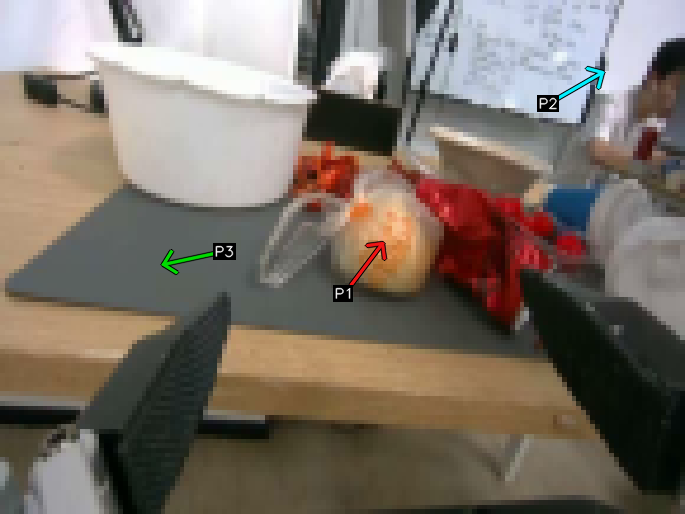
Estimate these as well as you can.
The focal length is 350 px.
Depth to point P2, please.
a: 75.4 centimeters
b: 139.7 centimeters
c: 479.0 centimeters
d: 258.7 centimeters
d
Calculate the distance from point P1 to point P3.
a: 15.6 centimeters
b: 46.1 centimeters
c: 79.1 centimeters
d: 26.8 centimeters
a
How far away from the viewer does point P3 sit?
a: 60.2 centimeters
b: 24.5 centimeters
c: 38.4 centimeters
b
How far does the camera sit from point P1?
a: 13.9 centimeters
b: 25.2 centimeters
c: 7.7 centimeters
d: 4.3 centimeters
b
